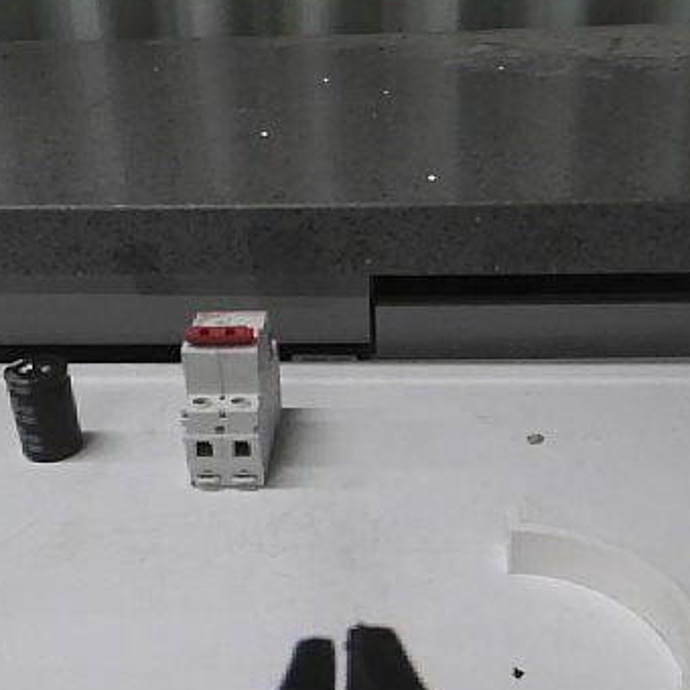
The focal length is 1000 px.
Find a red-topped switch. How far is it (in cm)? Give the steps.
Location: (230, 404)
Opposite edges: (231, 311), (231, 488)
Size in the image = 488 - 311 = 177 px
Real size: about 8.3 cm
Distance from the camera = focal length * real size / size in the image = 1000 * 8.3 / 177 = 46.9 cm
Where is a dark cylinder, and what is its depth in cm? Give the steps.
Location: (45, 404)
Opposite edges: (33, 357), (54, 460)
Size in the image = sqrt((54 - 33)^2 + (460 - 357)^2) = 105 px
Real size: about 5.2 cm
Distance from the camera = focal length * real size / size in the image = 1000 * 5.2 / 105 = 49.5 cm
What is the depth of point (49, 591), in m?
0.410
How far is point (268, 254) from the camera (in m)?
0.535
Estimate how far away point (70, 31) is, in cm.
104.1
